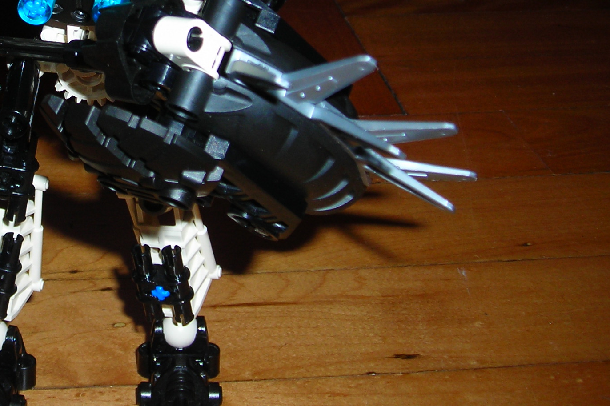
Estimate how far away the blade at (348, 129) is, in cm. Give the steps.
Endpoints: (305, 105), (402, 155)
Physical span ≈ 2.2 cm
Apparent span = sqrt((402 - 305)^2 + (155 - 105)^2) = 109 px
Focal length ≈ 1260 px
Distance = focal length * physical span / apparent span = 1260 * 2.2 / 109 = 25.4 cm
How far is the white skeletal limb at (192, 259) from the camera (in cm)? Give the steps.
Endpoints: (128, 196), (181, 348)
Physical span ≈ 4.4 cm
Apparent span = sqrt((181 - 128)^2 + (348 - 196)^2) = 161 px
Distance = focal length * physical span / apparent span = 1260 * 4.4 / 161 = 34.4 cm
